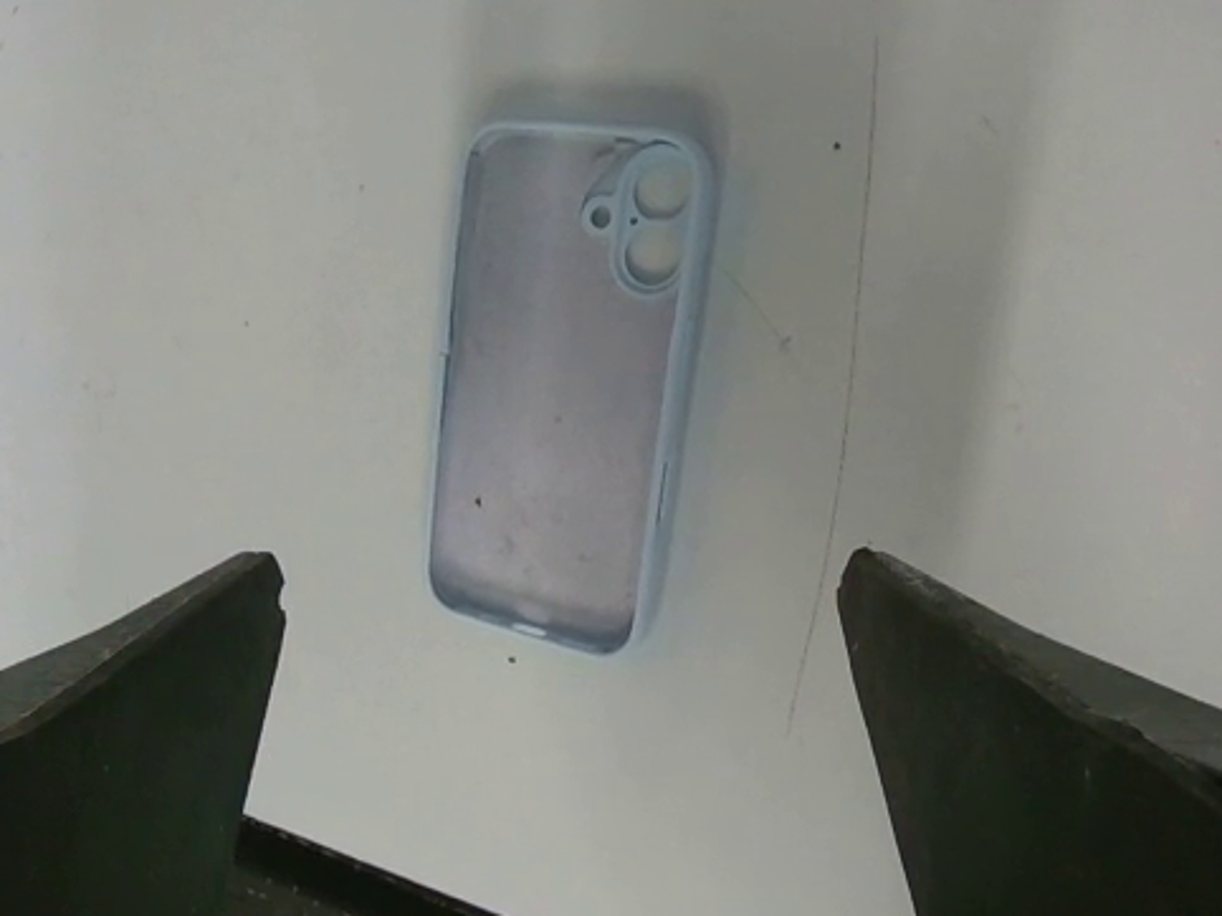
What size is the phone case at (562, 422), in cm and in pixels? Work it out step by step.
Physical size ≈ 15.2 cm
Edge pixels: (538, 635), (596, 127)
Apparent size = √((596 - 538)² + (635 - 127)²) = 511 px
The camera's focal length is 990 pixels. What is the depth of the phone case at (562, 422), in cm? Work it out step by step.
Depth = focal length · physical size / apparent size = 990 · 15.2 / 511 = 29.4 cm
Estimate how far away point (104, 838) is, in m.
0.092
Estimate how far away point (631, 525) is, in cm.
29.0
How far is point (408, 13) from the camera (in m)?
0.298
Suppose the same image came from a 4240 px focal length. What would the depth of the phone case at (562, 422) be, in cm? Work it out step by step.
Depth = focal length · physical size / apparent size = 4240 · 15.2 / 511 = 126.1 cm
